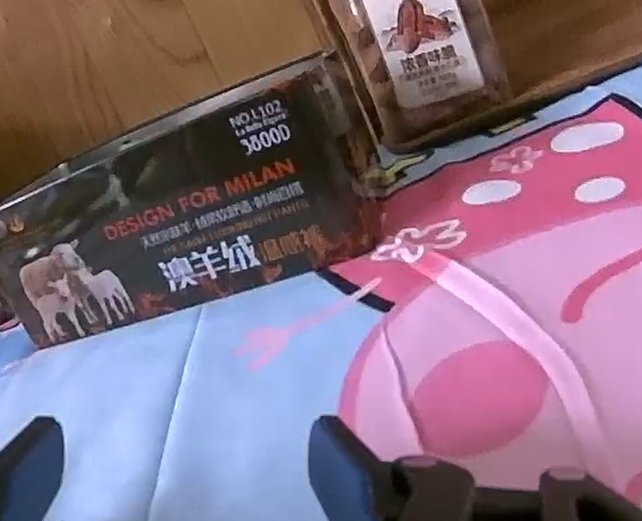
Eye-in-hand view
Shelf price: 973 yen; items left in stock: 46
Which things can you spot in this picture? There is a dark printed box, a clear container with a white label, a blue and pink cartoon cloth, a wooden surface and dark gripper fingers.
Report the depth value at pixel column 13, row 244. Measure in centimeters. roughly 33 cm
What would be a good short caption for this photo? Packaged goods beside a cartoon-print cloth
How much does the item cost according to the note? 973 yen
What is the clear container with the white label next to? It is next to the dark box printed with animals.
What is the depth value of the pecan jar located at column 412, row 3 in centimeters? roughly 40 cm
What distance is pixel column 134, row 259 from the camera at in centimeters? roughly 32 cm
